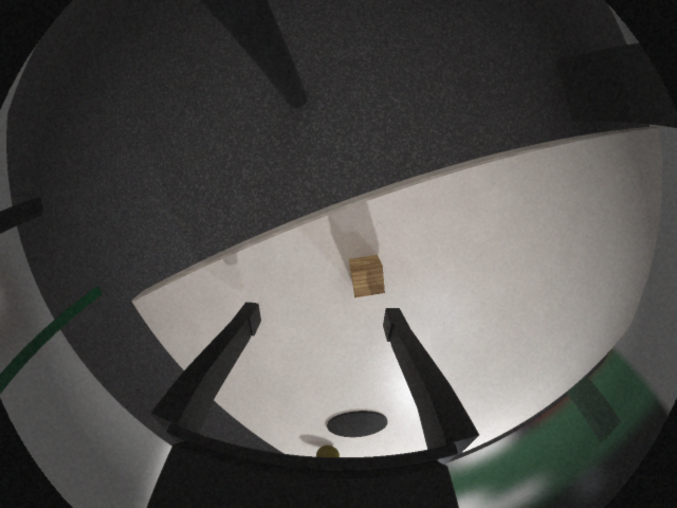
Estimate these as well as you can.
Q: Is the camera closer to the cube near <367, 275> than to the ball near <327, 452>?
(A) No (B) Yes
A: (B)
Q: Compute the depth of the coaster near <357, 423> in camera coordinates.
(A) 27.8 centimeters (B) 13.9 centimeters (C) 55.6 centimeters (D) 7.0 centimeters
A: (A)
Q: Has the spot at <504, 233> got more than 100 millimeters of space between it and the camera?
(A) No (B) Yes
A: (B)
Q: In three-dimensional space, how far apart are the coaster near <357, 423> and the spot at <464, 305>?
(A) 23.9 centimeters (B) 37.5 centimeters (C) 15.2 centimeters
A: (A)
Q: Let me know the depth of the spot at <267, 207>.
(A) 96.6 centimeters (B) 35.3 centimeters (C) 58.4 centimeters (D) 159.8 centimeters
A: (A)
